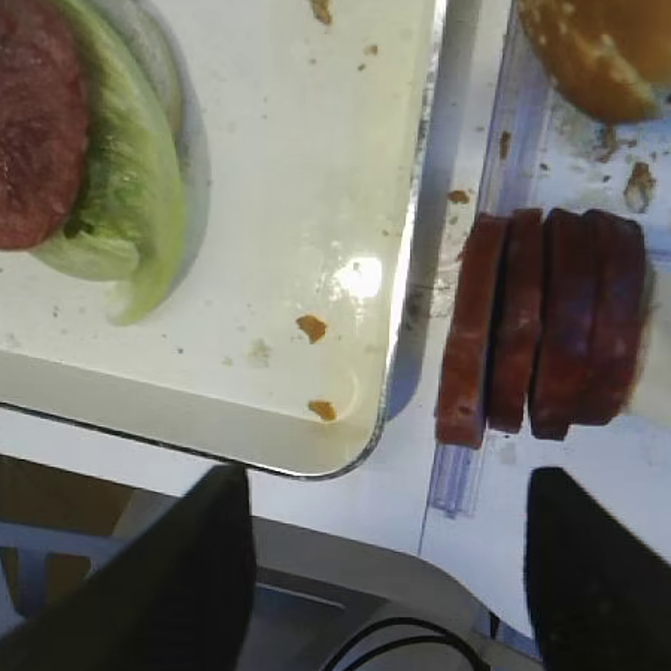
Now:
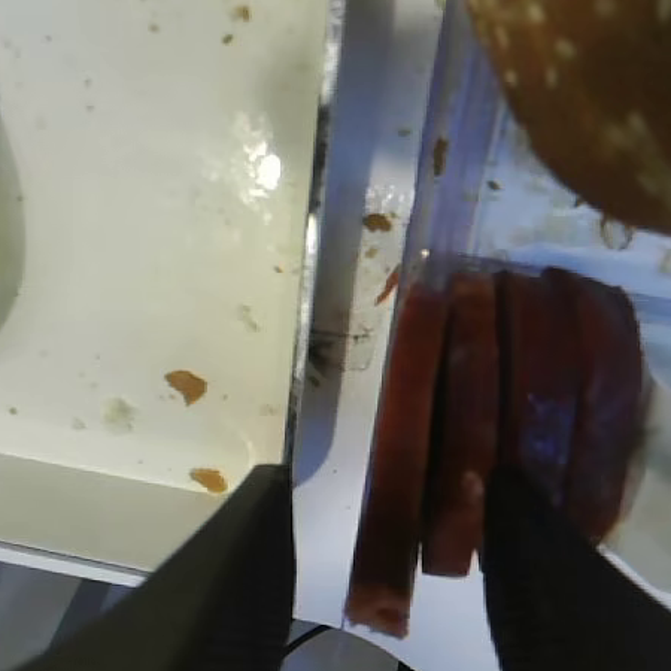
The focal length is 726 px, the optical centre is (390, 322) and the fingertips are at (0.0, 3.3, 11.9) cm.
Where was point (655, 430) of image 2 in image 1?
[657, 306]
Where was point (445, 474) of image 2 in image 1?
[505, 317]
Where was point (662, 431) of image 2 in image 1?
[662, 306]
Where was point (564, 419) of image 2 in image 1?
[588, 289]
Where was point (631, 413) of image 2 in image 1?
[638, 292]
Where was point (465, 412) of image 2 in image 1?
[520, 279]
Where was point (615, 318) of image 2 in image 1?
[628, 228]
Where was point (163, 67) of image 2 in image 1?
[316, 88]
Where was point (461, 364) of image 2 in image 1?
[516, 252]
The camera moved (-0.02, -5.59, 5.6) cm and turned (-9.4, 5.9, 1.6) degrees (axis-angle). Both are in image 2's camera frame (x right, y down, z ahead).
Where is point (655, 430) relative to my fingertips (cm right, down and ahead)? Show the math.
Same point in image 1: (657, 306)
Lens distortion: small
Corrected for the turn = (657, 306) rotated by (9.4, -5.9, -1.6) degrees = (577, 181)
Disparity in y = 181 - 430 = -249 px
Pixels from centre = 181 - 322 = -141 px
Depth = (focal length * move down - pixels from centre * move ahead) / disparity = (726 * (-5.59) - (-141) * 5.6) / (-249) = (-4058.34 - (-789.6)) / (-249) = -3268.74 / (-249) = 13.1 cm
Right of the camera = (x - centre x) * depth / focal length = (655 - 390) * 13.1 / 726 = 4.8 cm
Down from the camera = (y - centre y) * depth / focal length = (430 - 322) * 13.1 / 726 = 1.9 cm
From the fingertips = (right, down, depth) - fingertips = (4.8, 1.9, 13.1) - (0.0, 3.3, 11.9) = (4.8, -1.4, 1.2) cm
Between the fingers? no
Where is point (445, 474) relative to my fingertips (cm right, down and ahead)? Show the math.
Same point in image 1: (505, 317)
Lens distortion: small
Corrected for the turn = (505, 317) rotated by (9.4, -5.9, -1.6) degrees = (428, 195)
Disparity in y = 195 - 474 = -279 px
Pixels from centre = 195 - 322 = -127 px
Depth = (focal length * move down - pixels from centre * move ahead) / disparity = (726 * (-5.59) - (-127) * 5.6) / (-279) = (-4058.34 - (-711.2)) / (-279) = -3347.14 / (-279) = 12.0 cm
Right of the camera = (x - centre x) * depth / focal length = (445 - 390) * 12.0 / 726 = 0.9 cm
Down from the camera = (y - centre y) * depth / focal length = (474 - 322) * 12.0 / 726 = 2.5 cm
From the fingertips = (right, down, depth) - fingertips = (0.9, 2.5, 12.0) - (0.0, 3.3, 11.9) = (0.9, -0.8, 0.1) cm
Between the fingers? yes
